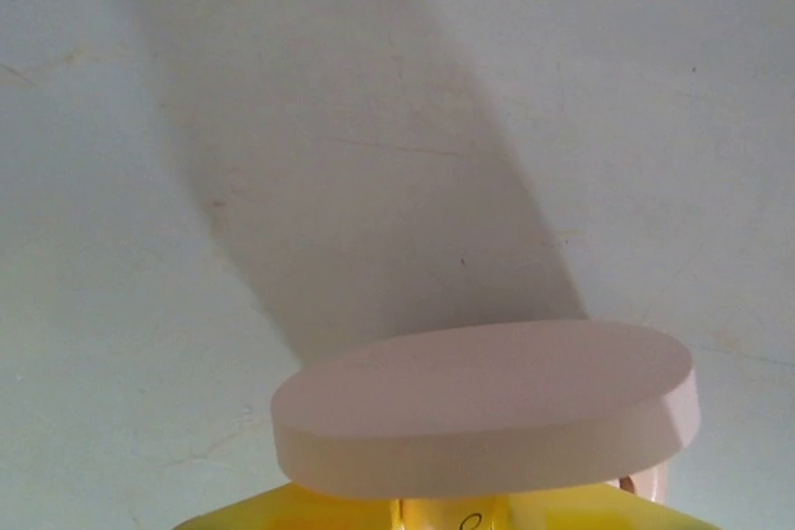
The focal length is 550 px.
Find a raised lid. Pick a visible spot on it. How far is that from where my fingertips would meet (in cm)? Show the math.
Where the fingertips would meet: pixel (450, 477), depth ≈ 9.4 cm
Raised lid: pixel (487, 399), depth ≈ 6.9 cm
Ahead = object depth - fingertip depth = 6.9 - 9.4 = -2.5 cm
Right of the fingertips ≈ 0.4 cm
Down from the fingertips ≈ -1.9 cm
Straight-line distance = √(ahead² + right² + down²) = √((-2.5)² + 0.4² + (-1.9)²) = 3.2 cm
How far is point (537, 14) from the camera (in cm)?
10.1
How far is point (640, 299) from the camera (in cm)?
10.8
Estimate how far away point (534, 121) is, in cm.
10.4
